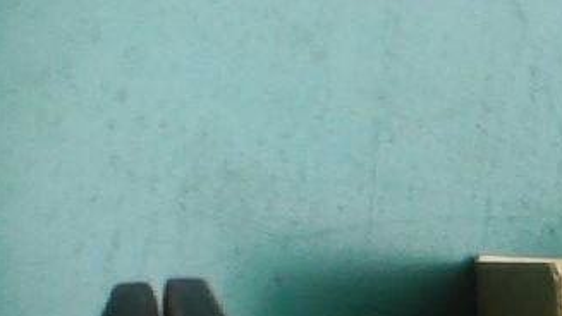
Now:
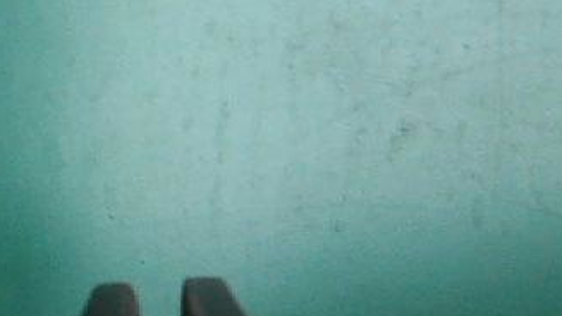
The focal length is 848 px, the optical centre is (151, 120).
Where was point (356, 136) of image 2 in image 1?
[234, 280]
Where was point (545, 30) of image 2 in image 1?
[410, 202]
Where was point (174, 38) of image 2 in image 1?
[77, 165]
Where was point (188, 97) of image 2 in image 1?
[82, 223]
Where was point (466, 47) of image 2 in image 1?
[340, 209]
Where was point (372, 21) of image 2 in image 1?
[260, 174]
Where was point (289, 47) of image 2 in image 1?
[183, 188]
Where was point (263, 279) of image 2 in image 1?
out of view
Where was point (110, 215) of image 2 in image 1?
out of view
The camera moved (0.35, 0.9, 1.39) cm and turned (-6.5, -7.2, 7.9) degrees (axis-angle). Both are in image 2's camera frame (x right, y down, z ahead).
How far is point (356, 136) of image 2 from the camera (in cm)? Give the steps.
Match in image 1: (234, 280)
Lens distortion: small
With the camera's turn undone = (234, 280) rotated by (6.5, 7.2, -7.9) degrees = (356, 164)
Disparity in y = 164 - 136 = 28 px
Pixels from centre = 164 - 120 = 44 px
Depth = (focal length · move down - pixels from centre · move ahead) / disparity = (848 · 0.9 - 44 · 1.39) / 28 = (763.2 - 61.16) / 28 = 702.04 / 28 = 25.1 cm
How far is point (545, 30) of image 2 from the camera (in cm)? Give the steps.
Match in image 1: (410, 202)
Lens distortion: small
With the camera's turn undone = (410, 202) rotated by (6.5, 7.2, -7.9) degrees = (534, 62)
Disparity in y = 62 - 30 = 32 px
Pixels from centre = 62 - 120 = -58 px
Depth = (focal length · move down - pixels from centre · move ahead) / disparity = (848 · 0.9 - (-58) · 1.39) / 32 = (763.2 - (-80.62)) / 32 = 843.82 / 32 = 26.4 cm
